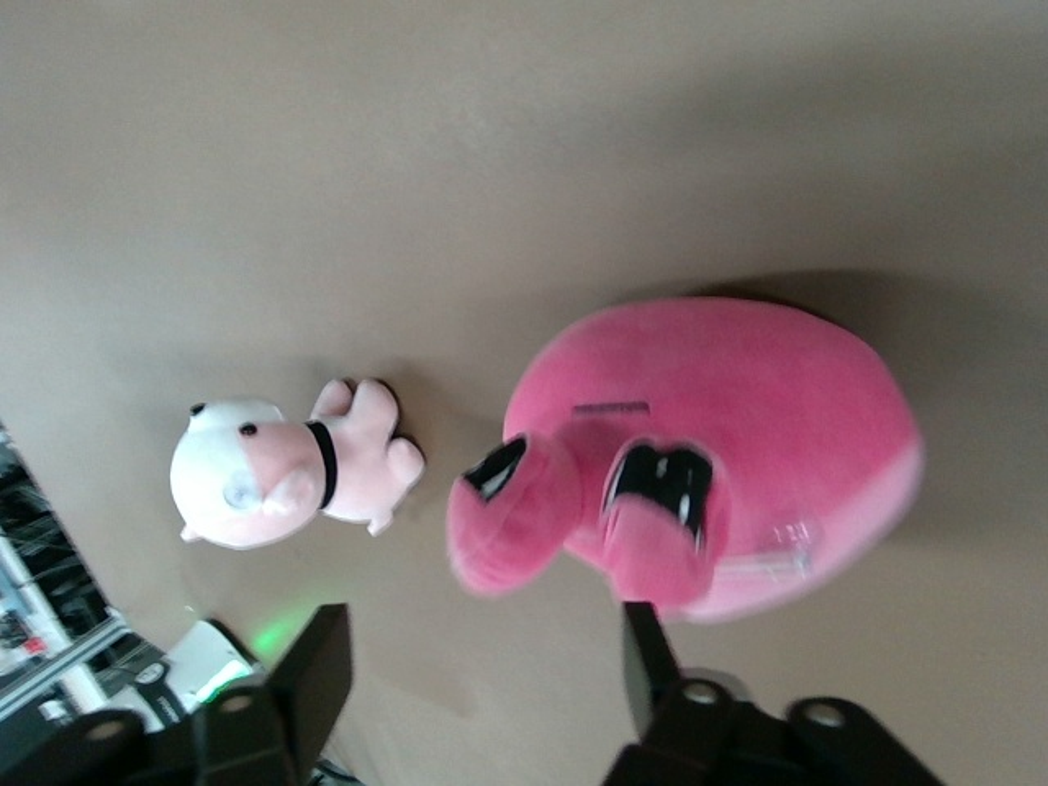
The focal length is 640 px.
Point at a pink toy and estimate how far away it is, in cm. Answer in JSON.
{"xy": [721, 459], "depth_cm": 22.7}
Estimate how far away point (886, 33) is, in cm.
25.1
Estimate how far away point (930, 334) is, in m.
0.289
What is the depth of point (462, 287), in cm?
43.8
